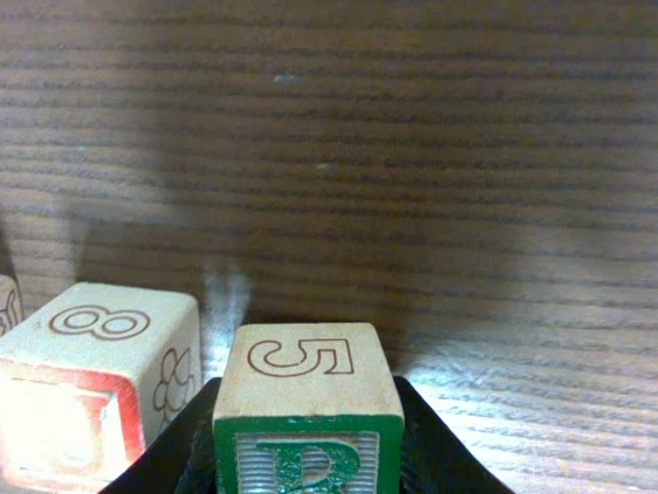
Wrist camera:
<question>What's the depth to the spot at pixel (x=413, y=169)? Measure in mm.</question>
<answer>Roughly 85 mm.</answer>
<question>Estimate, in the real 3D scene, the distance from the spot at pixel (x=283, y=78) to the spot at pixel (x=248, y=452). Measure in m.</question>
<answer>My estimate is 0.065 m.</answer>
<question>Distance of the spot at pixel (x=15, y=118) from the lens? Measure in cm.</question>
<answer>It's about 8.6 cm away.</answer>
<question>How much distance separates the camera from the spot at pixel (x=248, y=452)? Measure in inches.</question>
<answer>The depth is 2.8 in.</answer>
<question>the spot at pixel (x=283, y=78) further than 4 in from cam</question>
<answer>No.</answer>
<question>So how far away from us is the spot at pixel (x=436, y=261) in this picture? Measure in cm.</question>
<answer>Around 9.1 cm.</answer>
